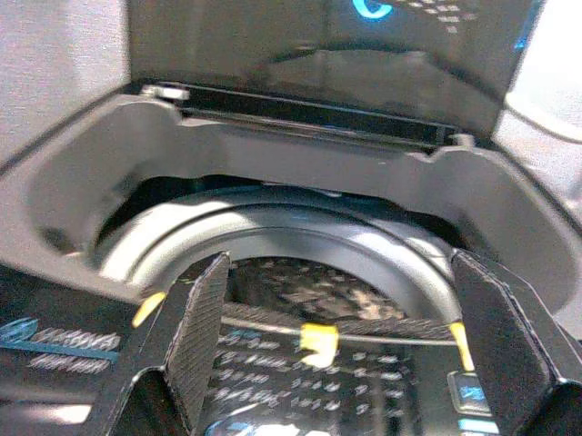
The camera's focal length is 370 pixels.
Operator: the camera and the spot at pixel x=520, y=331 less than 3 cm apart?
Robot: No
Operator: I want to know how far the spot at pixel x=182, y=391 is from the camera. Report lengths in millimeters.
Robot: From the lens, the spot at pixel x=182, y=391 is about 72 mm away.
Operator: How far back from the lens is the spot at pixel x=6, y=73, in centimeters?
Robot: In camera coordinates, the spot at pixel x=6, y=73 has a depth of 43.3 cm.
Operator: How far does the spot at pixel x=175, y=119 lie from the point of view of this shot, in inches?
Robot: The depth of the spot at pixel x=175, y=119 is 15.7 in.
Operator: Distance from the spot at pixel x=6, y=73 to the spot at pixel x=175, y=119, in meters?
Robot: The spot at pixel x=175, y=119 and the spot at pixel x=6, y=73 sit about 0.222 m from each other.
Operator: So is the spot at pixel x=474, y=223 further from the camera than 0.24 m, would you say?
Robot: Yes
